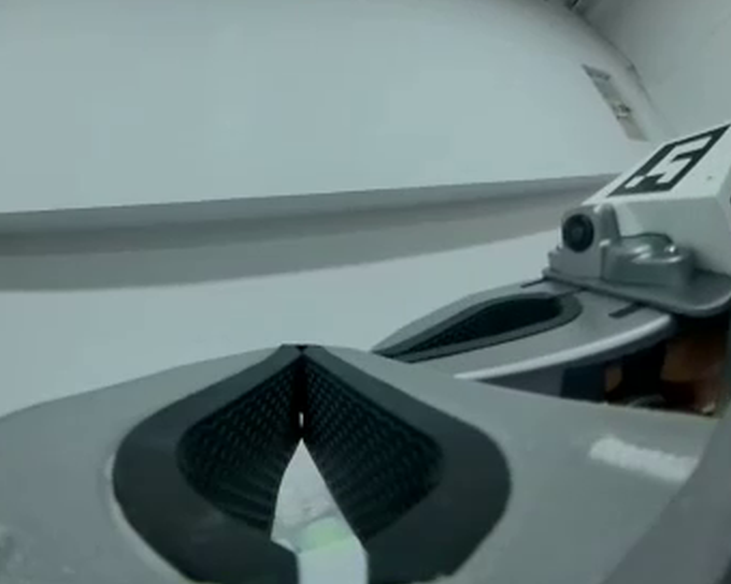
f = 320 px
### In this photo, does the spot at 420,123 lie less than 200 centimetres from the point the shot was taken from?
yes

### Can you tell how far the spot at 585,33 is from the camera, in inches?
approximately 71.6 inches

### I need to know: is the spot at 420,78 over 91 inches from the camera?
no

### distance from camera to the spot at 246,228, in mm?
approximately 833 millimetres

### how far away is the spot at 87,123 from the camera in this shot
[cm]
approximately 55.7 centimetres

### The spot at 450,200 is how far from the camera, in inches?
approximately 41.5 inches

